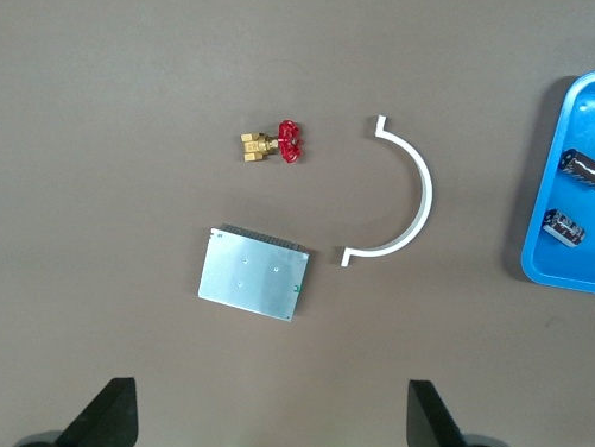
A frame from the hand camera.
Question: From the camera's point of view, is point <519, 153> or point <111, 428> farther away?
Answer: Point <519, 153>.

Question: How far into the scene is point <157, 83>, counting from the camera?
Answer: Roughly 59.6 cm.

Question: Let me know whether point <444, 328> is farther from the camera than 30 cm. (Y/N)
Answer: Y.

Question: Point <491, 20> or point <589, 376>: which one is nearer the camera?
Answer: Point <491, 20>.

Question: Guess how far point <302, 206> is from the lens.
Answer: Roughly 61.5 cm.

